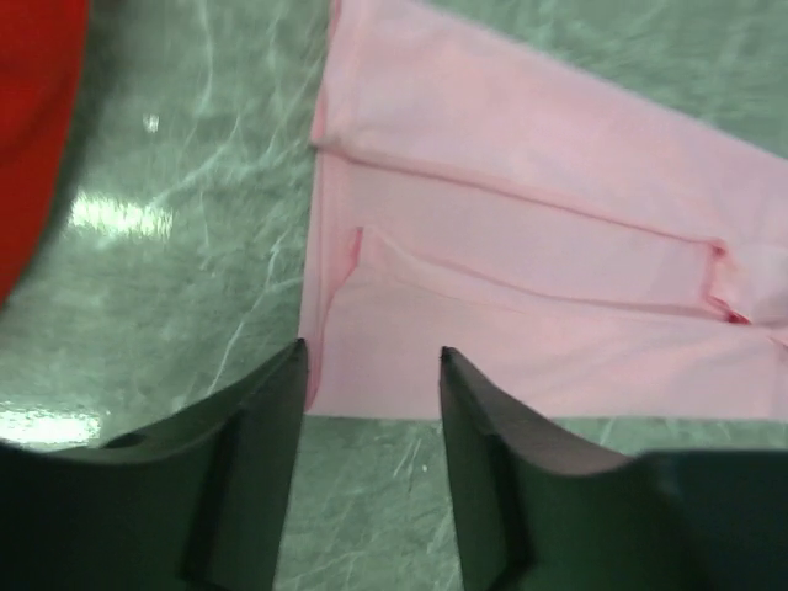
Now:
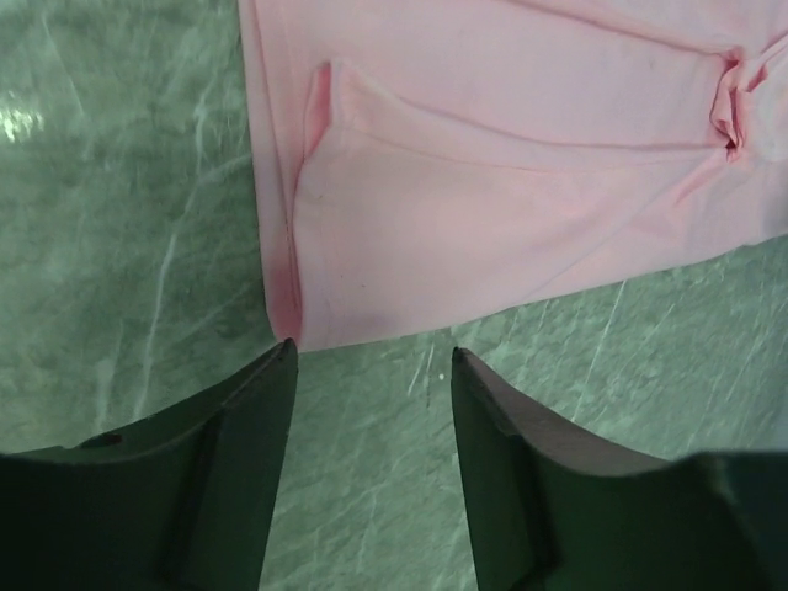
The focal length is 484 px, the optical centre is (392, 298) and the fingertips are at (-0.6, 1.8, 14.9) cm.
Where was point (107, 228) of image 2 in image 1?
[203, 311]
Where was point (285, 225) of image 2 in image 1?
[318, 327]
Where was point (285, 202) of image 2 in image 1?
[320, 311]
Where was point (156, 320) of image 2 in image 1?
[218, 376]
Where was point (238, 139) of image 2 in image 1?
[296, 267]
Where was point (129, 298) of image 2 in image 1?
[205, 358]
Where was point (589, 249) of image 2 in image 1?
[572, 382]
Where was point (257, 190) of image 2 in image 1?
[302, 301]
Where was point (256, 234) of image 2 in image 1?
[296, 330]
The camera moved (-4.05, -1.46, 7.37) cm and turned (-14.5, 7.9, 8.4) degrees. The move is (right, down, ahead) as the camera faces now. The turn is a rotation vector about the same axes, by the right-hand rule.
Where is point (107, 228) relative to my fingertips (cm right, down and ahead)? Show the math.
In image 1: (203, 311)
Lens distortion: small
Without the rotation = (203, 311) rotated by (14.5, -7.9, -8.4) degrees = (112, 219)
Shift in y = 219 - 228 = -9 px, too small to triangulate
Depth ≈ 16.0 cm
Right of the camera = (x - centre x) × depth / focal length = (107 - 392) × 16.0 / 484 = -9.4 cm
Down from the camera = (y - centre y) × depth / focal length = (228 - 298) × 16.0 / 484 = -2.3 cm
Offset = (right, down, depth) - fingertips = (-9.4, -2.3, 16.0) - (-0.6, 1.8, 14.9) = (-8.8, -4.1, 1.1) cm
Would closing now pinch that exact spot? no
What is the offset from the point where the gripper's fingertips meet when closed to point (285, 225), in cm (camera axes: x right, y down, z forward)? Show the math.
In image 1: (318, 327)
Lens distortion: small
Without the rotation = (318, 327) rotated by (14.5, -7.9, -8.4) degrees = (242, 219)
Shift in x = 242 - 285 = -43 px
Pixels from centre = 242 - 392 = -150 px
Depth = (focal length × move right - pixels from centre × move ahead) / shift = (484 × (-4.05) - (-150) × 7.37) / (-43) = (-1960.2 - (-1105.5)) / (-43) = -854.7 / (-43) = 19.9 cm
Right of the camera = (x - centre x) × depth / focal length = (285 - 392) × 19.9 / 484 = -4.4 cm
Down from the camera = (y - centre y) × depth / focal length = (225 - 298) × 19.9 / 484 = -3.0 cm
Offset = (right, down, depth) - fingertips = (-4.4, -3.0, 19.9) - (-0.6, 1.8, 14.9) = (-3.8, -4.8, 5.0) cm
Would closing now pinch that exact spot? no
